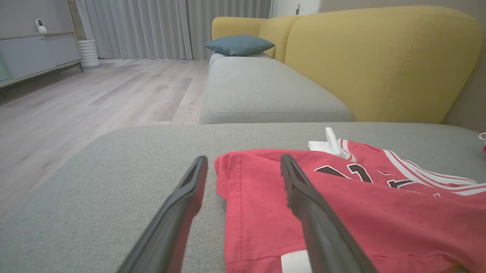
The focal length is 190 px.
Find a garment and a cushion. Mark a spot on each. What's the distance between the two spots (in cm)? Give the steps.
Garment: at (415, 226), depth ≈ 18.0 cm
Cushion: at (242, 44), depth ≈ 156.2 cm
Gap in the image plane ≈ 94.9 cm
Depth gap = 156.2 - 18.0 = 138.2 cm
Total distance = √(gap in the image plane² + depth gap²) = √(94.9² + 138.2²) = 167.6 cm
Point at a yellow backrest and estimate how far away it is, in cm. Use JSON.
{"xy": [388, 56], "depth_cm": 56.9}
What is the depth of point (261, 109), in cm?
63.1
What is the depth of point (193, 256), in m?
0.190
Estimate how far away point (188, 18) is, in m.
3.090
